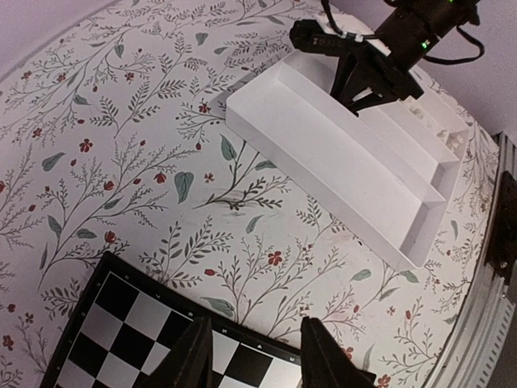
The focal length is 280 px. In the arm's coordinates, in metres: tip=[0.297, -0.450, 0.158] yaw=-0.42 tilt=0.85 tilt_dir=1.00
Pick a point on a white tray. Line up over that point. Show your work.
White tray: pixel (380, 170)
Going straight down, the gripper lands at: (228, 310)
Gap right in the picture ≈ 0.176 m
Gap up in the picture ≈ 0.152 m
Picture right, in the arm's axes = (cos(yaw), sin(yaw)) = (cos(-0.42), sin(-0.42)) = (0.913, -0.408)
Picture up, in the arm's axes = (-sin(yaw), cos(yaw)) = (0.408, 0.913)
Move = gap right × picture right + gap up × picture up = 0.176 × (0.913, -0.408) + 0.152 × (0.408, 0.913) = (0.223, 0.067) m
Target = tip + move = (0.297, -0.450) + (0.223, 0.067) = (0.520, -0.383) m
Distance to move = √(0.223² + 0.067²) = 0.233 m
Already lined up (within 0.02 m)? 0.233 ≥ 0.02, so no
